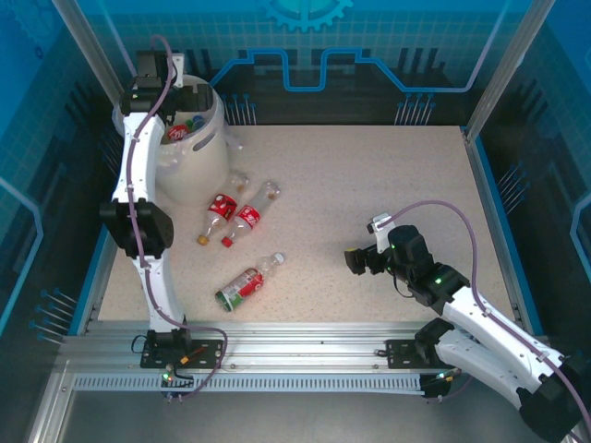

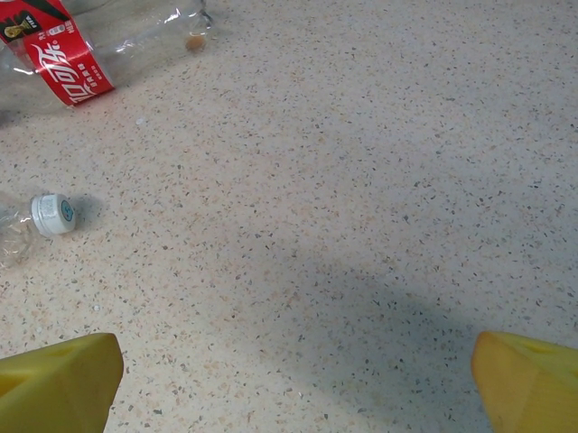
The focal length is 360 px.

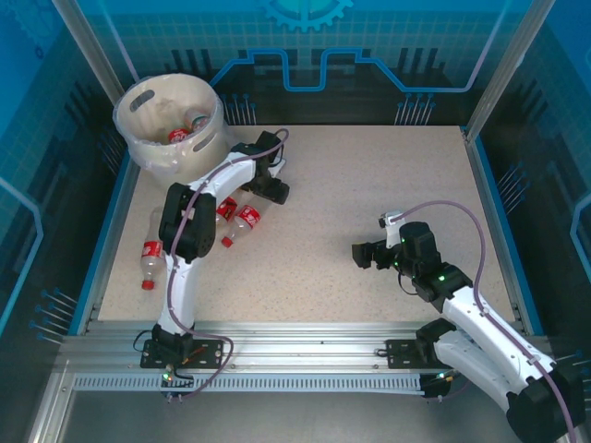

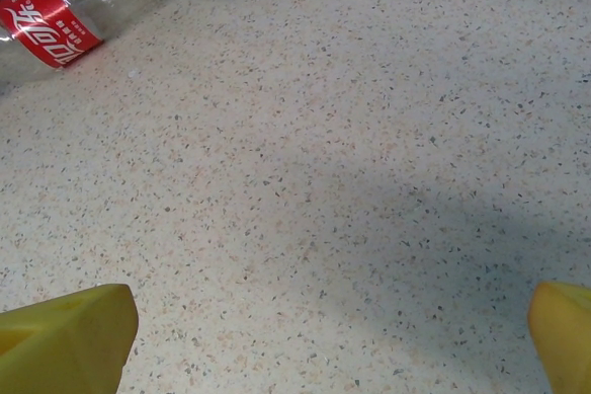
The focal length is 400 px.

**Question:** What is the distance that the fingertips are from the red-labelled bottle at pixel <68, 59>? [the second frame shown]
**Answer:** 334 mm.

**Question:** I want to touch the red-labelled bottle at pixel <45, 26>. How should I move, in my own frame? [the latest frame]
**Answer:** 226 mm left / 27 mm up / 257 mm forward.

